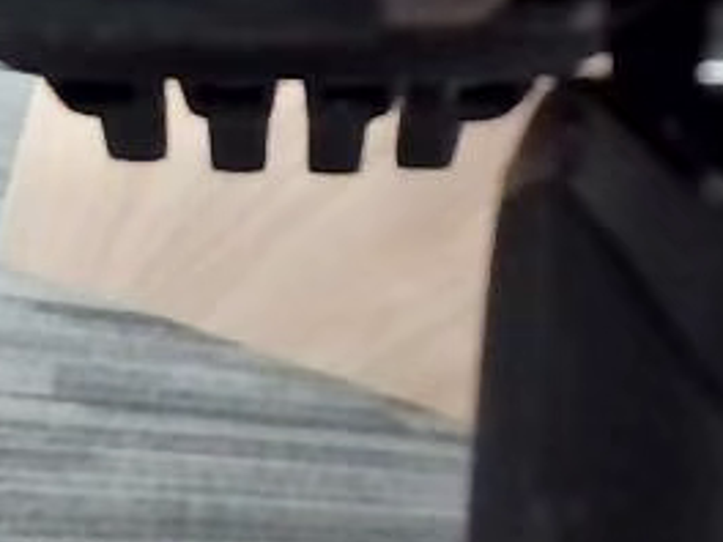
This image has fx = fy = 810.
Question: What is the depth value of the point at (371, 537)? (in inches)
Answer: 24in

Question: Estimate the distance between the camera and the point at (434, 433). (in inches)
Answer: 26in

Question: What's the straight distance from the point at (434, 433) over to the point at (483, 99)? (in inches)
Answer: 23in

